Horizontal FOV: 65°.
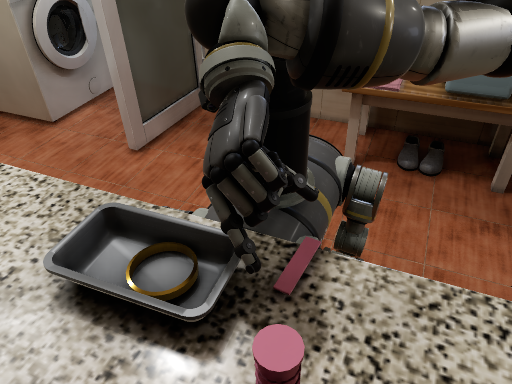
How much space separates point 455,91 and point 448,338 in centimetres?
156.0

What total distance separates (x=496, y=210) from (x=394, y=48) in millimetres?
1629

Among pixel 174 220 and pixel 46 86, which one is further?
pixel 46 86

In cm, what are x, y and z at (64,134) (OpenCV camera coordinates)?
(-111.6, -33.5, 234.0)

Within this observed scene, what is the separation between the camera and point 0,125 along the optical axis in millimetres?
2453

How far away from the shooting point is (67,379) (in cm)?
28.7

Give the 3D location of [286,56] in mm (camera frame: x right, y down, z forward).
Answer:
(29, -131, 387)

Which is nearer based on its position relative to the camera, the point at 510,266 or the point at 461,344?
the point at 461,344

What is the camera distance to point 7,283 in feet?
1.18

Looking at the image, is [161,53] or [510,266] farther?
[161,53]

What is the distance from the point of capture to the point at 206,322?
0.32m

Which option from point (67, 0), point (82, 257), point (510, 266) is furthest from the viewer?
point (67, 0)

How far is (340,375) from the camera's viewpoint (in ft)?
0.93

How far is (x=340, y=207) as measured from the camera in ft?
5.74

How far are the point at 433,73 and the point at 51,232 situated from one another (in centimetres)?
41.8

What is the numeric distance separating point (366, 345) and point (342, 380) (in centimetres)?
3.5

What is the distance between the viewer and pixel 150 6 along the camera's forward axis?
198.5 centimetres

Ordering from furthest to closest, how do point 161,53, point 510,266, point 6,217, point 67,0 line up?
point 67,0, point 161,53, point 510,266, point 6,217

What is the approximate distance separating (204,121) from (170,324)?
7.153 ft

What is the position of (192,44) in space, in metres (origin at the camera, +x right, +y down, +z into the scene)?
(-0.373, -0.867, 2.361)

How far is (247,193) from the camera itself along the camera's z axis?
0.30 metres

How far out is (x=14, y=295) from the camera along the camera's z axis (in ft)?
1.14

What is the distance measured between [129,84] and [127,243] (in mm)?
1754
